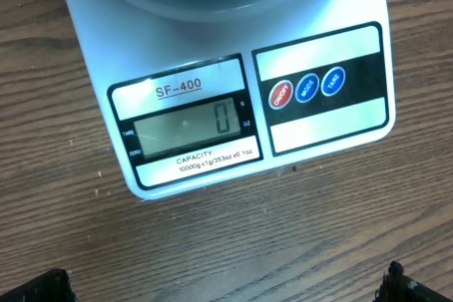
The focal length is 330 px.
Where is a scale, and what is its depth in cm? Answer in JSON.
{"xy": [242, 78], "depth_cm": 16.2}
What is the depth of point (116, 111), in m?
0.159
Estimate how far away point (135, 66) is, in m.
0.155
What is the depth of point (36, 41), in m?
0.169
